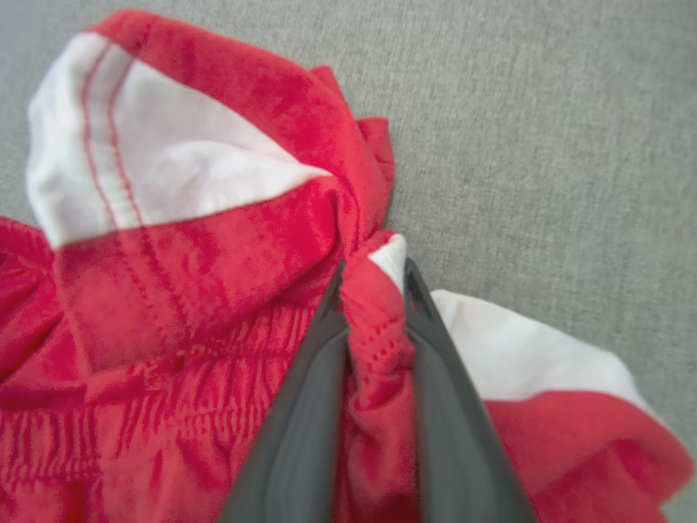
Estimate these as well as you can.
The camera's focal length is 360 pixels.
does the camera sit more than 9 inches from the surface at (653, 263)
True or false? False.
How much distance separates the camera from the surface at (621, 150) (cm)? 10.3 centimeters.
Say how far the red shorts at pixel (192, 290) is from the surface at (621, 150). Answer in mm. 128 millimeters.
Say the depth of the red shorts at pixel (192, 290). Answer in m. 0.080 meters.
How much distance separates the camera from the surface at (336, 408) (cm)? 6.5 centimeters.
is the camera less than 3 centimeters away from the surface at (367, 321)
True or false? False.
